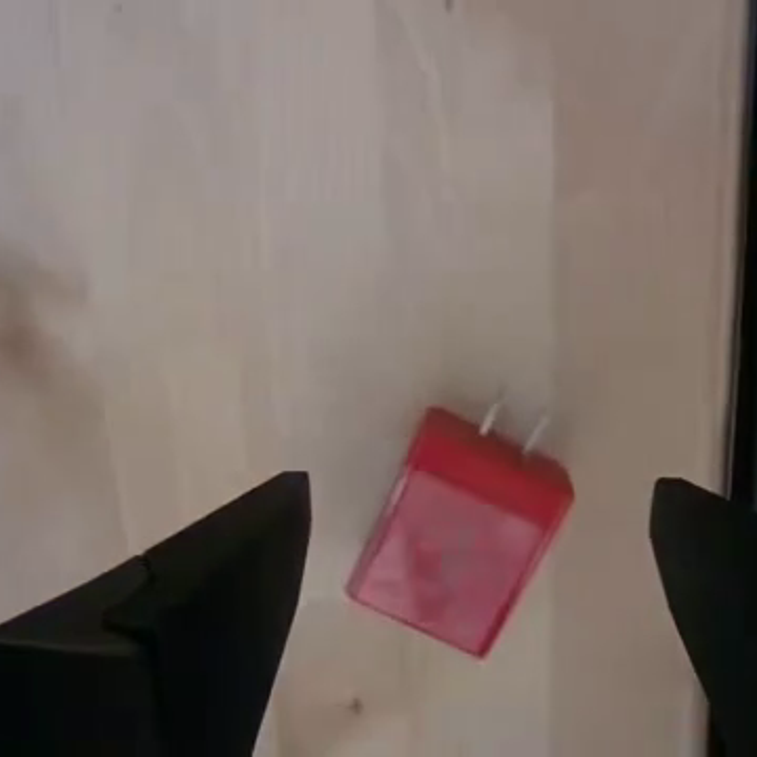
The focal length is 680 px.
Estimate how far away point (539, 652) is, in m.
0.22
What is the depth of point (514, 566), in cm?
18.5
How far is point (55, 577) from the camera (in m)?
0.23
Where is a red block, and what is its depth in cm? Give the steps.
Pixel: (461, 535)
Edges: (418, 631), (507, 436)
Size in pixels = sqrt((507 - 418)**2 + (631 - 436)**2) = 214 px
Real size ~ 6.1 cm
Depth = focal length * real size / size in pixels = 680 * 6.1 / 214 = 19.4 cm
